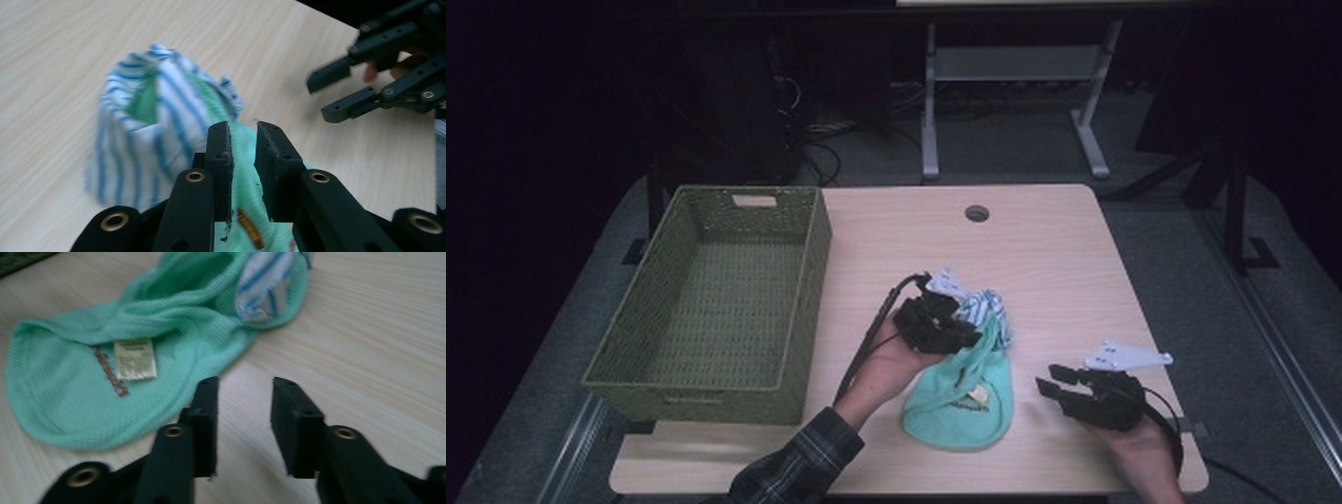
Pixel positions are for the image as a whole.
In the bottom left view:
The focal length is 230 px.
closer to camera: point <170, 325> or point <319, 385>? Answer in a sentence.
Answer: Between point <170, 325> and point <319, 385>, the one closer to the camera is point <319, 385>.
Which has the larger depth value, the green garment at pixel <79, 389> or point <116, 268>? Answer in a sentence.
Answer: Between the green garment at pixel <79, 389> and point <116, 268>, the greater distance from the camera belongs to point <116, 268>.
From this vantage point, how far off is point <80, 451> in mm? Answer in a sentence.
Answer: Point <80, 451> is at a depth of 139 mm.
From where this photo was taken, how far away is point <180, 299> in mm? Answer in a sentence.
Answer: Point <180, 299> sits 167 mm from the camera.
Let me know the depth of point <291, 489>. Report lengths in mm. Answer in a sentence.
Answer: In camera coordinates, point <291, 489> has a depth of 115 mm.
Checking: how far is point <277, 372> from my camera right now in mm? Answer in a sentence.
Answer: Looking through the camera, point <277, 372> is about 156 mm away.
